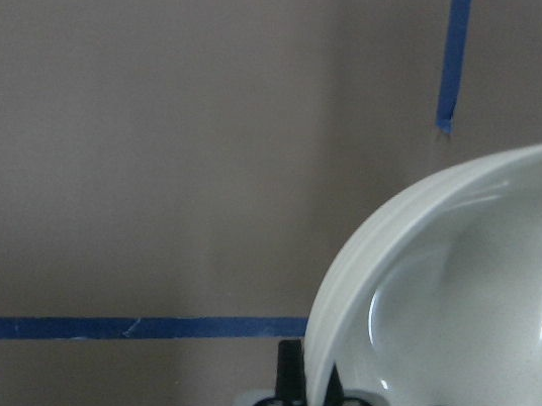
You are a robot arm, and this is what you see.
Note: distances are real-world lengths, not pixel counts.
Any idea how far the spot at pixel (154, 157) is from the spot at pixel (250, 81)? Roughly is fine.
about 5 centimetres

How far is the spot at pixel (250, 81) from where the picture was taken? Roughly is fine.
about 20 centimetres

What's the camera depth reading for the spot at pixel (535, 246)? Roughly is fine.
about 20 centimetres

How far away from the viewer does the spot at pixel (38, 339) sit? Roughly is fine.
about 20 centimetres

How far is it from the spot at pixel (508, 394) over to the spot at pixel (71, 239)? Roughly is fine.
about 20 centimetres

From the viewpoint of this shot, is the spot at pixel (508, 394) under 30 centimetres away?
yes

